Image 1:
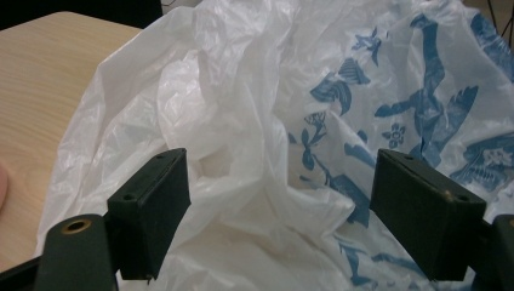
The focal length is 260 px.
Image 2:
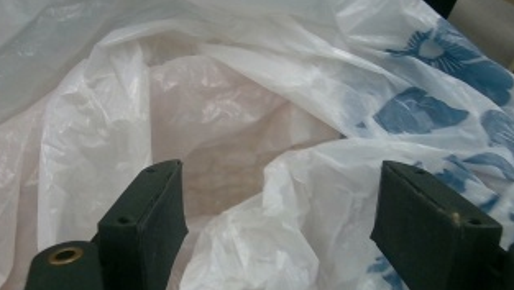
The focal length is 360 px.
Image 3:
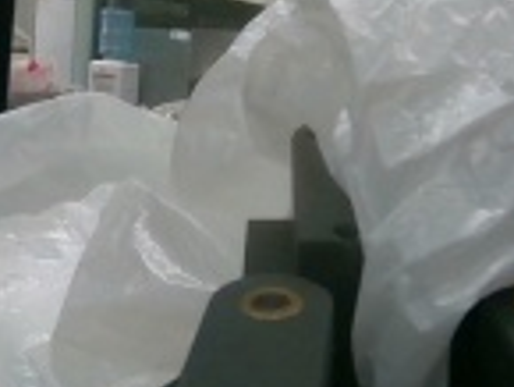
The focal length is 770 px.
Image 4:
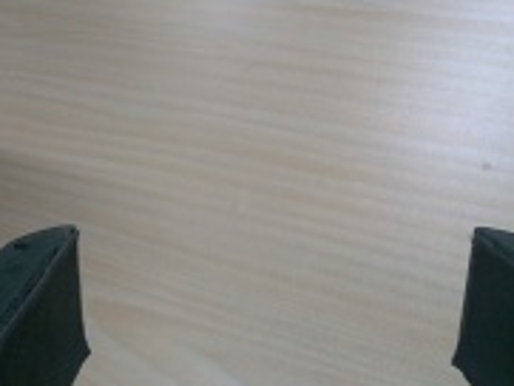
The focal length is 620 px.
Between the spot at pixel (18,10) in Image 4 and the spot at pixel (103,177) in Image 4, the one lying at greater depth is the spot at pixel (18,10) in Image 4.
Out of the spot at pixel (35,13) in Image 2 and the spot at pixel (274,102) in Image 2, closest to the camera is the spot at pixel (35,13) in Image 2.
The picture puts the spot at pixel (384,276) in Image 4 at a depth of 223 millimetres.
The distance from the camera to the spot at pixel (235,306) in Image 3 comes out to 73 millimetres.
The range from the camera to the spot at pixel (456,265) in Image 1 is 68 millimetres.
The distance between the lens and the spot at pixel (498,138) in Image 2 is 164 millimetres.
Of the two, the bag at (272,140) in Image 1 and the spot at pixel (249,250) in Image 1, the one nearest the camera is the bag at (272,140) in Image 1.
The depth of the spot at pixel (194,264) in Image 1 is 137 millimetres.
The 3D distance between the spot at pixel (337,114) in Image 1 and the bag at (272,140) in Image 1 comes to 59 millimetres.
